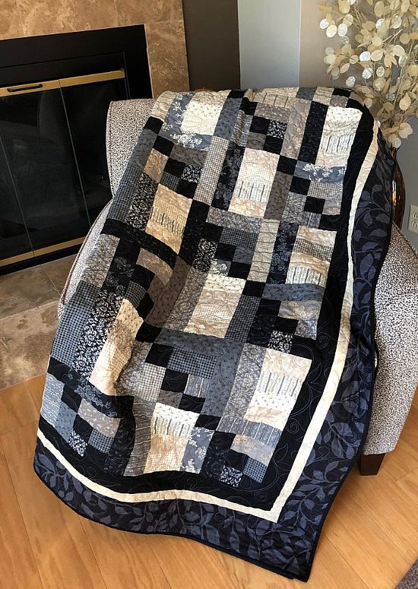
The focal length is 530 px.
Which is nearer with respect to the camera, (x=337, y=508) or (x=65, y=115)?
(x=337, y=508)

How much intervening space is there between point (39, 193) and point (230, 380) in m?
1.35

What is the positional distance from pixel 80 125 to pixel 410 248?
4.57ft

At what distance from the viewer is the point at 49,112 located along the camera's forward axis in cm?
198

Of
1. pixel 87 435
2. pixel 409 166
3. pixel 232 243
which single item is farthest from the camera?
pixel 409 166

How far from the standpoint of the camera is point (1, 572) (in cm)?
121

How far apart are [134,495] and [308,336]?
20.7 inches

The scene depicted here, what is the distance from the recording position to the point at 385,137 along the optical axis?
5.35 feet

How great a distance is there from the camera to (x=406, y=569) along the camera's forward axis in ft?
3.82

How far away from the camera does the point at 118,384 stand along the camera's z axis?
44.9 inches

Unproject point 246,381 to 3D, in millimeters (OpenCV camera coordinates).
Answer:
(81, 187, 1134)

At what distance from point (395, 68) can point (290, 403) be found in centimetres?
133

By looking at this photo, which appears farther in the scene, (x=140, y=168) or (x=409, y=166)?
(x=409, y=166)

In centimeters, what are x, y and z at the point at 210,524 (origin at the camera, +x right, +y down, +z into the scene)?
(0, 54, 123)

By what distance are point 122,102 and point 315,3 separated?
27.4 inches

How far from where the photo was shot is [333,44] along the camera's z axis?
177 cm

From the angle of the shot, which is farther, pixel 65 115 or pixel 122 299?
pixel 65 115

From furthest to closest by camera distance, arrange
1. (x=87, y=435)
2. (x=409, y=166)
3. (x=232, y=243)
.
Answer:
1. (x=409, y=166)
2. (x=232, y=243)
3. (x=87, y=435)

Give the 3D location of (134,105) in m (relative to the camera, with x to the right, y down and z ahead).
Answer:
(-0.22, -0.55, 1.54)

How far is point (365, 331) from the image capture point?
3.75 feet

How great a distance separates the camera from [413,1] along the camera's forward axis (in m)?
1.52

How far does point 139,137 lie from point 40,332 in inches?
33.9

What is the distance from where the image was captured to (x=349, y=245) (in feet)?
4.03
